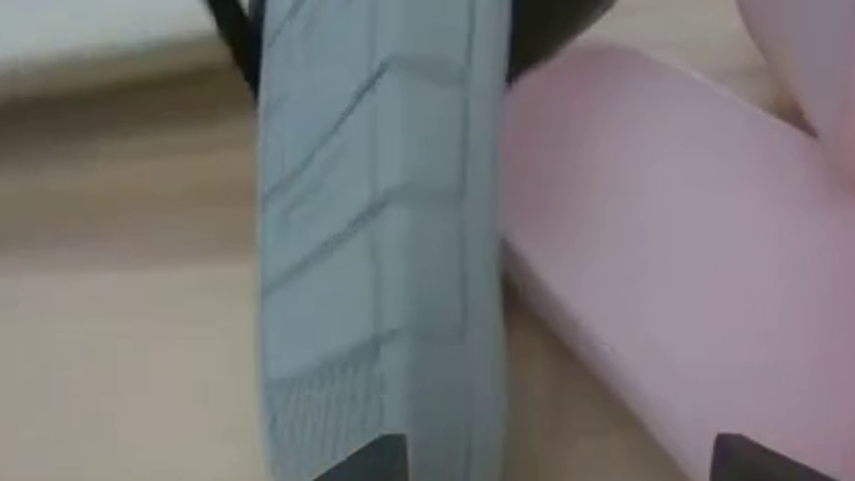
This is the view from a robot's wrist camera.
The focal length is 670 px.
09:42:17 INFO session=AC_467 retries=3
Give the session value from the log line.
The session value is AC_467.
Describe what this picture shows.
A long grey item with grooved lines, with black parts at its top, is seen close up next to smooth pink items on a light brown surface, with dark gripper tips at the bottom edge.
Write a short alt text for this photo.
A blurry close-up of a grey ridged item beside smooth pink items.
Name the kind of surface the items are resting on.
A light wood-look surface
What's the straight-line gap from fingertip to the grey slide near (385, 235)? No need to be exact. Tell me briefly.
The grey slide near (385, 235) lies roughly 53 mm from the fingertips.
